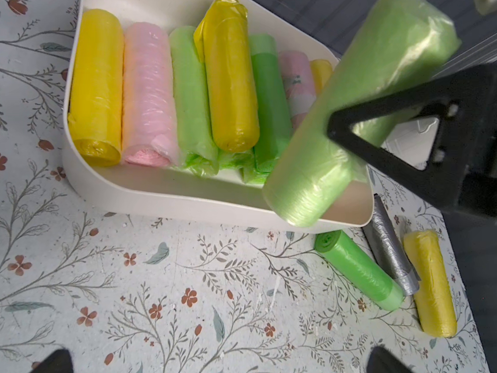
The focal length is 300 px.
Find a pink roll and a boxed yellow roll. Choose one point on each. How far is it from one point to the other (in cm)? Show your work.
Pink roll: at (151, 144), depth ≈ 25.6 cm
Boxed yellow roll: at (98, 61), depth ≈ 25.5 cm
Difference in the image plane ≈ 8.0 cm
Depth difference = 25.6 − 25.5 = 0.1 cm
Total distance = √(difference in the image plane² + depth difference²) = √(8.0² + 0.1²) = 8.0 cm
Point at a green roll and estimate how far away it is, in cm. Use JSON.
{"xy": [336, 247], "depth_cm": 37.9}
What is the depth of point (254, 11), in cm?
37.0
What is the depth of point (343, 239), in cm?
38.2
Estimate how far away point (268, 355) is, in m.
0.317
